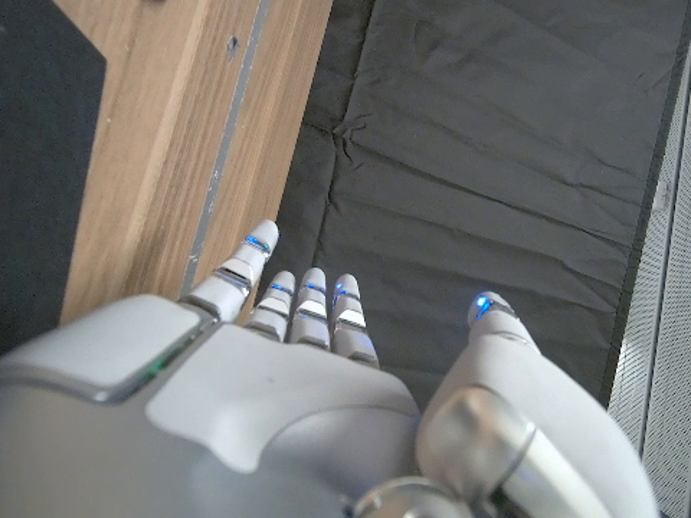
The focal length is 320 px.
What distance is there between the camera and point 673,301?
123.0cm

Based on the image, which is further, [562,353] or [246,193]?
[562,353]

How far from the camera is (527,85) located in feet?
2.34

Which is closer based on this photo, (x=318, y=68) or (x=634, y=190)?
(x=318, y=68)

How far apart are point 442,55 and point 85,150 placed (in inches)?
29.37

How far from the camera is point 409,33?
2.213ft

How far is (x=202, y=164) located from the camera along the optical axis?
236 mm

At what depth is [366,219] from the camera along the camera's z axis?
25.41 inches

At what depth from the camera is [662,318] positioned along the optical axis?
125.7cm

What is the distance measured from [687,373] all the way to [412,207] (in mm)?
1381

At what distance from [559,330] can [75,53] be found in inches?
34.31

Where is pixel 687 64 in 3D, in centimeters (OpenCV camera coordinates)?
(86.7, -45.6, 74.4)

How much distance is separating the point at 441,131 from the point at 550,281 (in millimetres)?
410

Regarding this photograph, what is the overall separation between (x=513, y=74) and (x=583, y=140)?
0.746 ft

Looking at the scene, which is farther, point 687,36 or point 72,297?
point 687,36

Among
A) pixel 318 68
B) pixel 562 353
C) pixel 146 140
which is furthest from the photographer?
pixel 562 353

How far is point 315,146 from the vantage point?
630 millimetres

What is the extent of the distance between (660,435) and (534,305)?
3.643 feet

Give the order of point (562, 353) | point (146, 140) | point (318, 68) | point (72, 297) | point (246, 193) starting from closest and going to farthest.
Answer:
1. point (72, 297)
2. point (146, 140)
3. point (246, 193)
4. point (318, 68)
5. point (562, 353)

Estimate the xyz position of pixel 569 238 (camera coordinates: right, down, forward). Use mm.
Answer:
(536, -46, 717)

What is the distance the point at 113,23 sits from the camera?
13.6 centimetres

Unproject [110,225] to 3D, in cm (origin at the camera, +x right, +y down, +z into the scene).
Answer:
(-11.0, -1.4, 16.1)

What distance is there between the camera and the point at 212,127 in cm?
23.9
